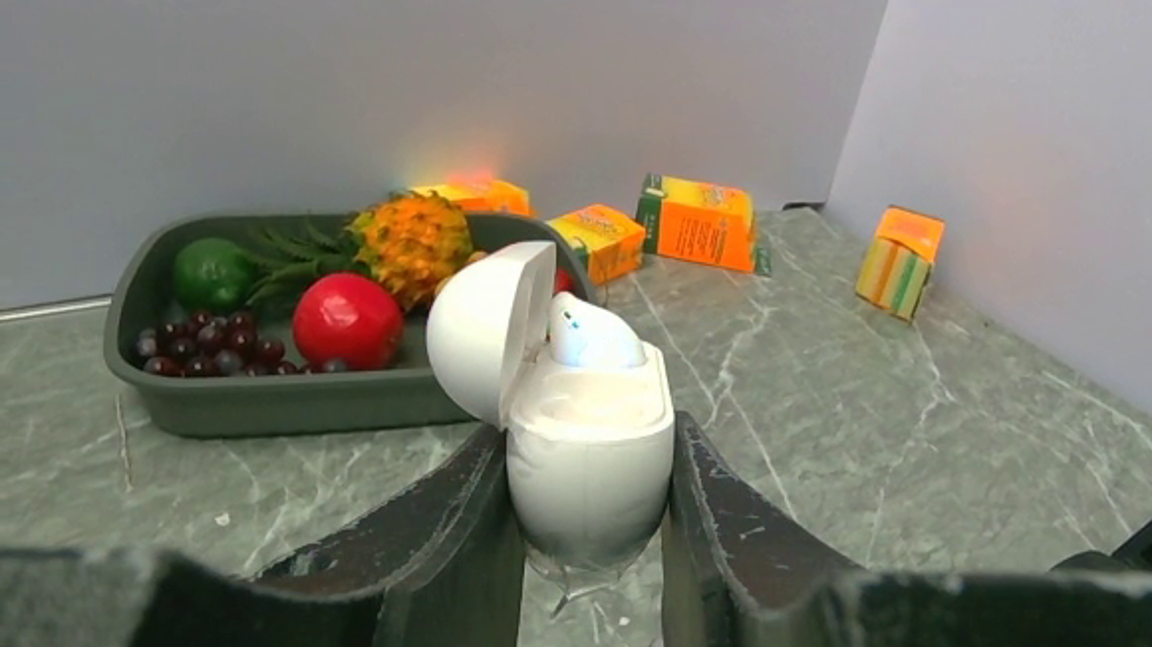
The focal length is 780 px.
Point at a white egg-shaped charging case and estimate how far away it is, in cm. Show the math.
Location: (588, 429)
Edge pixels: (491, 254), (642, 547)
Apparent size = √((642 − 491)² + (547 − 254)²) = 330 px
Actual size ≈ 4.8 cm
Depth = focal length × actual size / apparent size = 780 × 4.8 / 330 = 11.3 cm
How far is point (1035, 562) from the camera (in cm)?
55.9
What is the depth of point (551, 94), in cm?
81.3
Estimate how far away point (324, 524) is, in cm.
49.3
